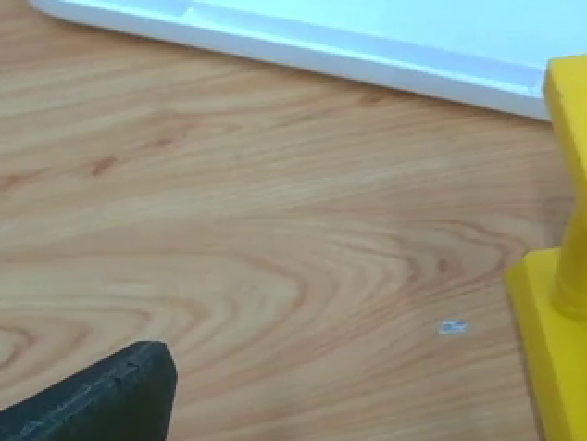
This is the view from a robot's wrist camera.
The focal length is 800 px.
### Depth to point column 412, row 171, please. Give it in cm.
About 27 centimetres.

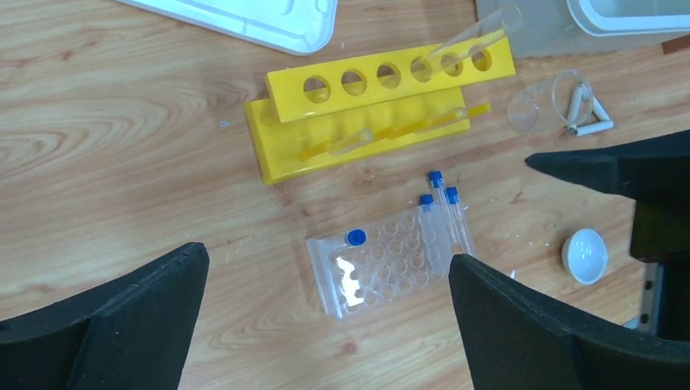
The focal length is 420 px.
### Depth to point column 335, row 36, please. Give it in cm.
About 43 centimetres.

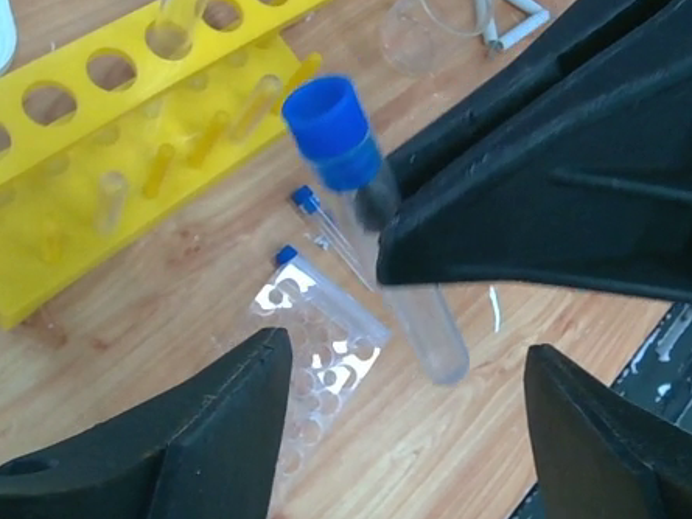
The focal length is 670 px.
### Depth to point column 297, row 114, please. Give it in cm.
About 11 centimetres.

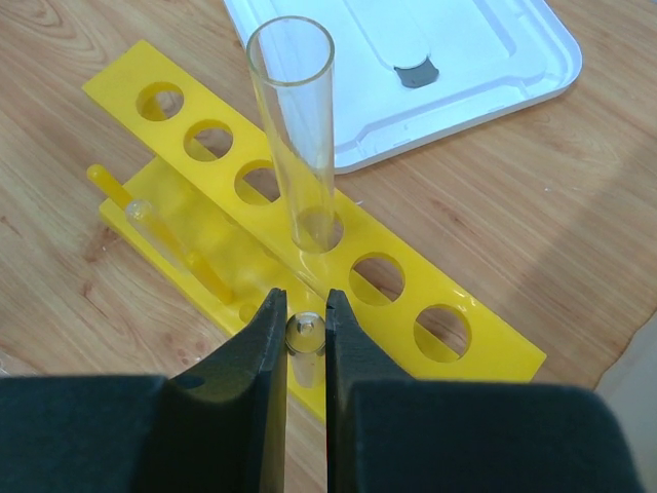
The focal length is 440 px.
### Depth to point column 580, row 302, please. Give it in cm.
About 26 centimetres.

